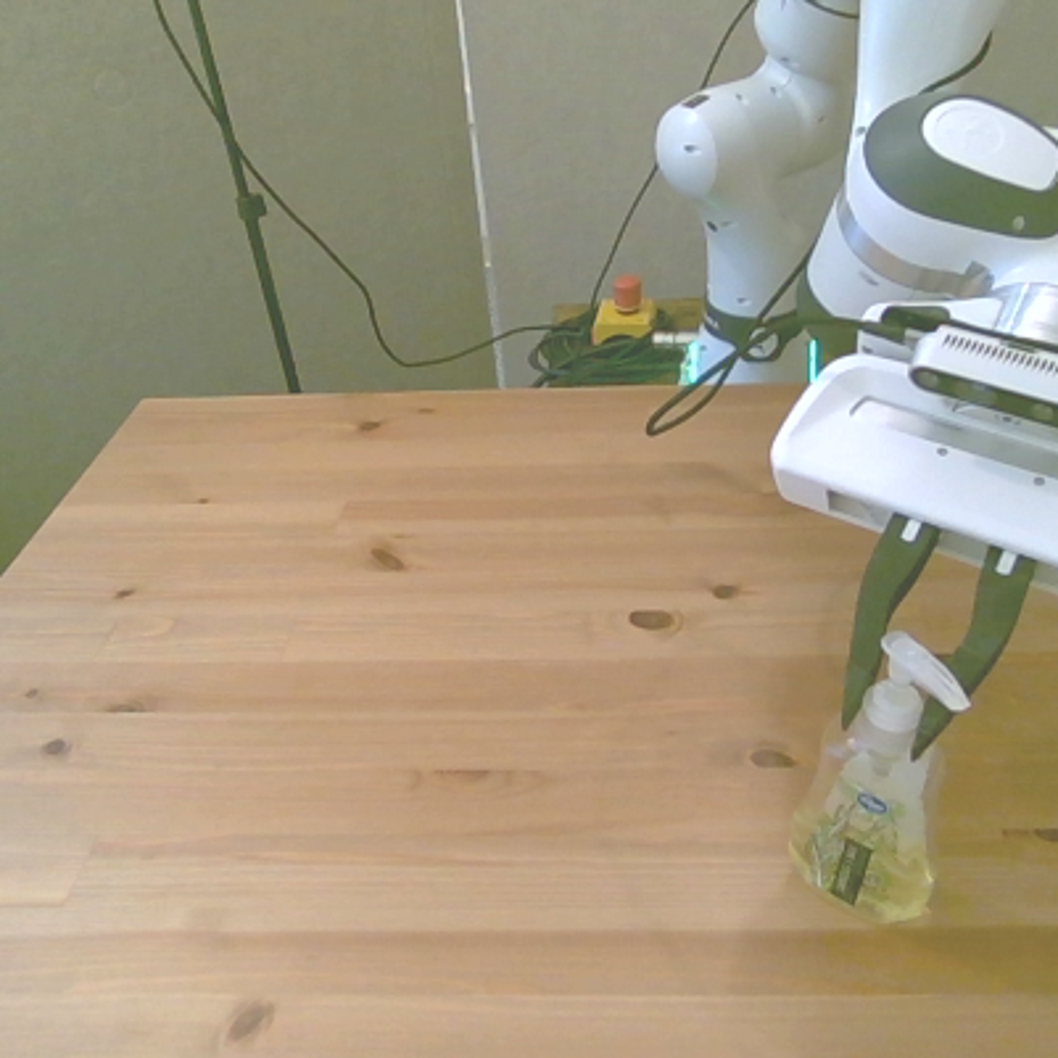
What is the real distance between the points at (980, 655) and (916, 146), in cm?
24.4
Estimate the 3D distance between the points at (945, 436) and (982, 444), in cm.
1.7
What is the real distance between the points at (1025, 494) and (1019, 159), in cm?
16.4
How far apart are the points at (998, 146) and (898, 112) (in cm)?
5.3
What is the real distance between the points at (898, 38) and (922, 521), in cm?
33.9
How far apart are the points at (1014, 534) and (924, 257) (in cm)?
15.3
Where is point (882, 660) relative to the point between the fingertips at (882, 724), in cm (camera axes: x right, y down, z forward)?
0.4, -2.4, 1.4
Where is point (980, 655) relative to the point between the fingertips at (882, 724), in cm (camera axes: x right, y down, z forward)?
4.3, -2.9, 0.3
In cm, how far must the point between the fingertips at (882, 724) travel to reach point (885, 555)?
7.6
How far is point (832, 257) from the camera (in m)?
0.575
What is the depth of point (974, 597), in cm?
45.2
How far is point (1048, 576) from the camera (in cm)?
47.2
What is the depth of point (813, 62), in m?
0.664
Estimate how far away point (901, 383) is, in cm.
50.8
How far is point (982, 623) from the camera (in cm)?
44.5
